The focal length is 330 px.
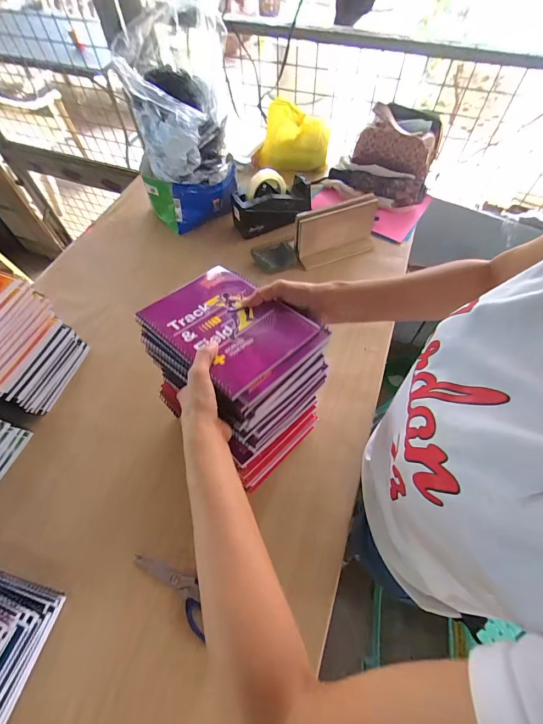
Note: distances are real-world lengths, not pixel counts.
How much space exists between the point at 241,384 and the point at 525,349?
0.807ft

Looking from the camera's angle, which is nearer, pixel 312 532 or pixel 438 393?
pixel 438 393

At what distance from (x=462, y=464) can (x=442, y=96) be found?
46.15 inches

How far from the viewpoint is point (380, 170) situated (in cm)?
95.0

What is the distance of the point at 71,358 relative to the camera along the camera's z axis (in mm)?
649

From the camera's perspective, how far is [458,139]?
0.975 m

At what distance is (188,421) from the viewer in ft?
1.046

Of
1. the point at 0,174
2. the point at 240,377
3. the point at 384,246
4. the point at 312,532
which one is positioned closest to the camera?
the point at 240,377

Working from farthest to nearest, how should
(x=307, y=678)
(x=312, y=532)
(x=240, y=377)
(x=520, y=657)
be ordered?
1. (x=312, y=532)
2. (x=240, y=377)
3. (x=307, y=678)
4. (x=520, y=657)

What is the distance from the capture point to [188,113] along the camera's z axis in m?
0.602

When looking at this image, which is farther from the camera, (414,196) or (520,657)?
(414,196)

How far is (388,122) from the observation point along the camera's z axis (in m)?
0.903

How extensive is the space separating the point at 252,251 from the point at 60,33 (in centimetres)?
105.8

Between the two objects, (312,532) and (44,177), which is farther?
(44,177)

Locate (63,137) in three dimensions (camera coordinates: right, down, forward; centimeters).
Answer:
(-92.2, -99.4, 143.7)

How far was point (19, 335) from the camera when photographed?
1.695ft

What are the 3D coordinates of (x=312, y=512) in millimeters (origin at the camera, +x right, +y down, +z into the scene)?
(66, 243, 527)

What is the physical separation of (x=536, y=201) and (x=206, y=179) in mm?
1067

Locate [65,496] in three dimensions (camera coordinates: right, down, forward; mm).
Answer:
(-361, 235, 568)

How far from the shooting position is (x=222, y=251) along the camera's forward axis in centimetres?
91.0

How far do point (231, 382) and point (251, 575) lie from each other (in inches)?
7.08

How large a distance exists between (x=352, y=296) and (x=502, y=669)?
0.363 m

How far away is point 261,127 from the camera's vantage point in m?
1.209
